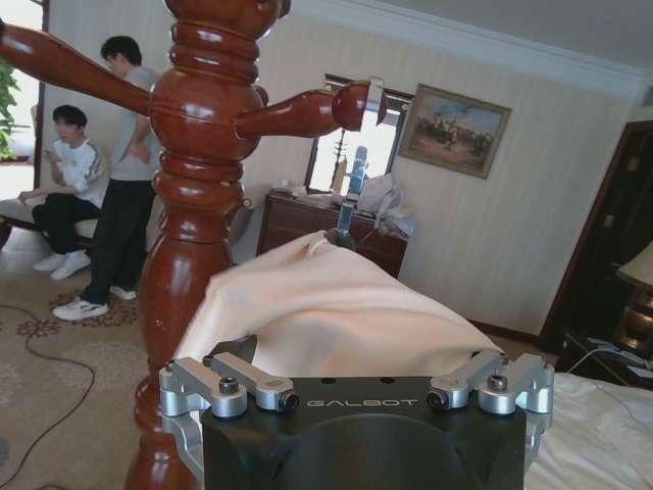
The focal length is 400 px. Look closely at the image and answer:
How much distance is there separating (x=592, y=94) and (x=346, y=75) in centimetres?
202.3

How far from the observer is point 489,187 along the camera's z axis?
11.433 feet

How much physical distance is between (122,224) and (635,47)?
3.695 m

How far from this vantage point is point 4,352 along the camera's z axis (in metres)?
1.980

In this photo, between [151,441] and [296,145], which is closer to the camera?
[151,441]

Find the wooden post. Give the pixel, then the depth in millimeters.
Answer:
[195,204], 314 millimeters

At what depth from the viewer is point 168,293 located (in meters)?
0.329

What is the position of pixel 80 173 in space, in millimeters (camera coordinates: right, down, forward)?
(-1801, -567, 2886)

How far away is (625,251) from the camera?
10.746 feet

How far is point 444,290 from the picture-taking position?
373.2 centimetres

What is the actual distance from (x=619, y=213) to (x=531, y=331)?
127.7 cm

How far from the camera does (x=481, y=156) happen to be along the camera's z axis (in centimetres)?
341.4

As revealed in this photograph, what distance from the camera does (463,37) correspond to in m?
3.193

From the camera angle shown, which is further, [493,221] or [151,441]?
[493,221]

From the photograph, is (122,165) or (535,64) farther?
(535,64)

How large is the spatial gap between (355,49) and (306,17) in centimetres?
46.0

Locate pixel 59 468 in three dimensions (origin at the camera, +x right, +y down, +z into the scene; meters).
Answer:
(-0.993, 0.799, 1.470)

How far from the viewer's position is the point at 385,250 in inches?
124.47
